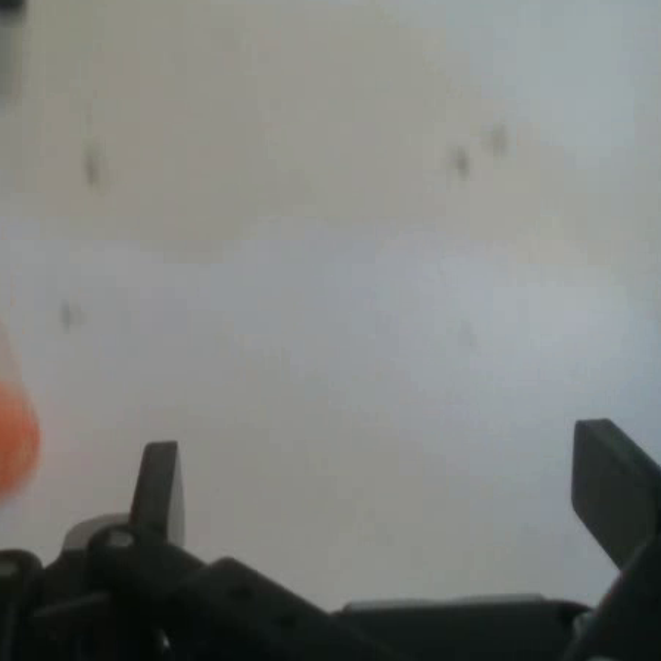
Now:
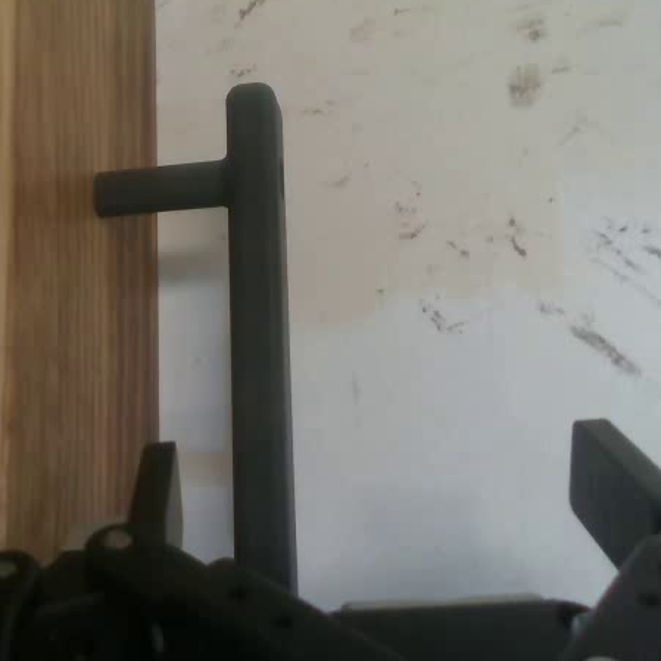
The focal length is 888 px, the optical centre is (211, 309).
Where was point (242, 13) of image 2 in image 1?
out of view
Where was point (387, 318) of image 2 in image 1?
out of view
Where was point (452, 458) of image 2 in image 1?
out of view
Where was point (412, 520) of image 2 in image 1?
out of view
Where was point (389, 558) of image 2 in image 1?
[100, 4]
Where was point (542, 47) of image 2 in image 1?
out of view
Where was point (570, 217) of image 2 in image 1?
out of view
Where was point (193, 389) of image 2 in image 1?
out of view
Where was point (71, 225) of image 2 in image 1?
out of view
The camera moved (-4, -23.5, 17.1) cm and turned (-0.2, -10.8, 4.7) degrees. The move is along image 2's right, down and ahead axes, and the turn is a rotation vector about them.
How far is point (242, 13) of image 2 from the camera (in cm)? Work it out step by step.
Match in image 1: out of view, so can't triangulate
Depth by eye ≈ 33.6 cm
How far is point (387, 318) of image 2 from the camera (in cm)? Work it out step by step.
Match in image 1: out of view, so can't triangulate
Depth by eye ≈ 30.1 cm
